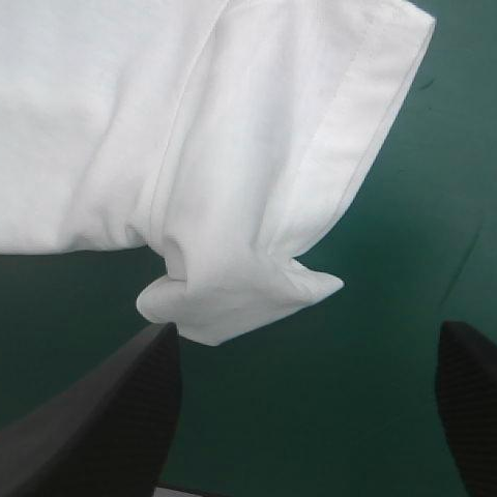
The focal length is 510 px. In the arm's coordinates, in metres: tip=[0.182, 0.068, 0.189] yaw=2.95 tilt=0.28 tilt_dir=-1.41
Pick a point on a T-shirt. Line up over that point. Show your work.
T-shirt: at (209, 132)
Spot straight below the gripper: (325, 275)
Error right in the picture ≈ -0.048 m
Error up in the picture ≈ 0.061 m
Picture right, in the arm's axes = (cos(yaw), sin(yaw)) = (cos(2.95), sin(2.95)) = (-0.982, 0.190)
Picture up, in the arm's axes = (-sin(yaw), cos(yaw)) = (-0.190, -0.982)
Move = error right * picture right + error up * picture up = -0.048 * (-0.982, 0.190) + 0.061 * (-0.190, -0.982) = (0.036, -0.069) m
Target = tip + move = (0.182, 0.068) + (0.036, -0.069) = (0.218, -0.001) m
Length of the move = sqrt(0.036^2 + (-0.069)^2) = 0.078 m
Already lined up (within 0.02 m)? 0.078 >= 0.02, so no
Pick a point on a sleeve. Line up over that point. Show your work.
Sleeve: at (298, 83)
Spot straight below the gripper: (325, 275)
Error right in the picture ≈ -0.014 m
Error up in the picture ≈ 0.083 m
Picture right, in the arm's axes = (cos(yaw), sin(yaw)) = (cos(2.95), sin(2.95)) = (-0.982, 0.190)
Picture up, in the arm's axes = (-sin(yaw), cos(yaw)) = (-0.190, -0.982)
Move = error right * picture right + error up * picture up = -0.014 * (-0.982, 0.190) + 0.083 * (-0.190, -0.982) = (-0.002, -0.084) m
Target = tip + move = (0.182, 0.068) + (-0.002, -0.084) = (0.180, -0.016) m
Length of the move = sqrt((-0.002)^2 + (-0.084)^2) = 0.084 m
Already lined up (within 0.02 m)? 0.084 >= 0.02, so no
